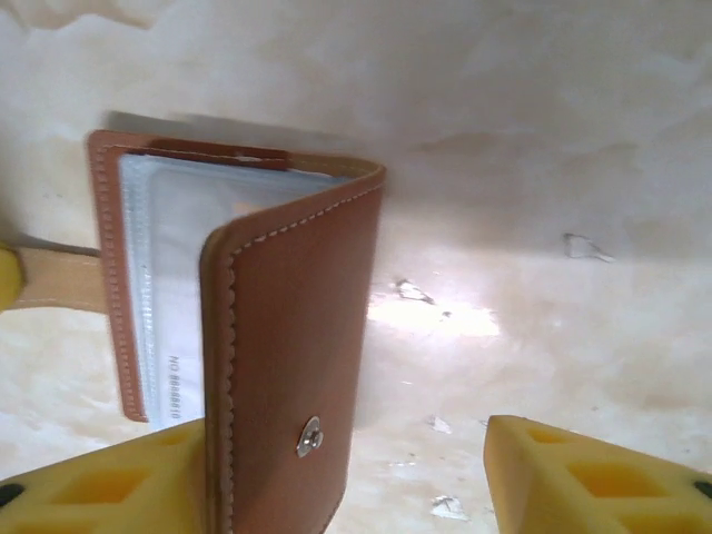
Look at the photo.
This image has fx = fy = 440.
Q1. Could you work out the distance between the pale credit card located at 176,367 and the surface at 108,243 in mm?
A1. 45mm

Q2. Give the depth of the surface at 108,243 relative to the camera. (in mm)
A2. 137mm

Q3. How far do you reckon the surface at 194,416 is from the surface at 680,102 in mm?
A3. 171mm

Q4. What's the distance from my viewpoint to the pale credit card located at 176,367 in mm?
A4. 142mm

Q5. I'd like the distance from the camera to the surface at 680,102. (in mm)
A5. 112mm

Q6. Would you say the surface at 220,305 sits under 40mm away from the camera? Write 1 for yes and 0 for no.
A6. 0

